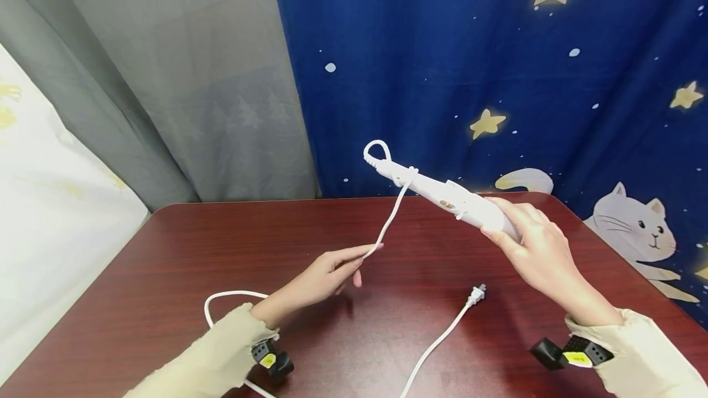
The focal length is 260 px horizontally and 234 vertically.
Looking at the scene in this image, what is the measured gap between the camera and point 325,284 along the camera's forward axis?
33.7cm

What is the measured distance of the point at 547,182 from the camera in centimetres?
65.7

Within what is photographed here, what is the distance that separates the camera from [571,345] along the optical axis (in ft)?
0.865

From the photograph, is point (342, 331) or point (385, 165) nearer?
point (385, 165)

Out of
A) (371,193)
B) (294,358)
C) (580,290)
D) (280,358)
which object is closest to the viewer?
(580,290)

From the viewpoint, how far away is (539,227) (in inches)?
11.20

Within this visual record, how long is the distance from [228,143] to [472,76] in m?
0.505

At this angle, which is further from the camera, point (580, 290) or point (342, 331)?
point (342, 331)

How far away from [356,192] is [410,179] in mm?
340

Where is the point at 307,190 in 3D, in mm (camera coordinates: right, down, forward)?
(-132, -21, 655)

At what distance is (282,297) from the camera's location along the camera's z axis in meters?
0.313

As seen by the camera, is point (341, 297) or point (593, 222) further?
point (593, 222)

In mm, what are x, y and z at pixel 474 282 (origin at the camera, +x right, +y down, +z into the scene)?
(205, 168, 468)

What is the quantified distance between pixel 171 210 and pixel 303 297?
504mm

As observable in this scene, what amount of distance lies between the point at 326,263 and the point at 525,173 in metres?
0.563

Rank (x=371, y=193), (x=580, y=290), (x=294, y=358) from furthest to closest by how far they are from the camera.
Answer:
(x=371, y=193) > (x=294, y=358) > (x=580, y=290)

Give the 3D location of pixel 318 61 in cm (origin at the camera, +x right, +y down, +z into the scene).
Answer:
(-7.2, -26.1, 44.9)

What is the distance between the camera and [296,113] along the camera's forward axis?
50.2 cm

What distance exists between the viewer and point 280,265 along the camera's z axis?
19.39 inches

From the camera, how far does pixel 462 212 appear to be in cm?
32.9

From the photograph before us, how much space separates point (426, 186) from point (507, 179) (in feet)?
1.403

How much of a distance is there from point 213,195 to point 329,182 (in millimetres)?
300

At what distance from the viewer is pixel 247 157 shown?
0.590m
